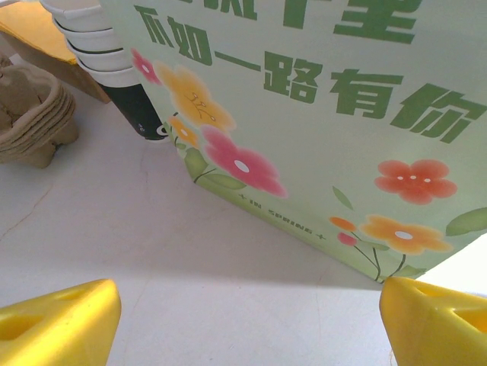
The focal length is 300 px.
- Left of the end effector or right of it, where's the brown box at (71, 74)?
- Left
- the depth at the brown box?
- About 363 millimeters
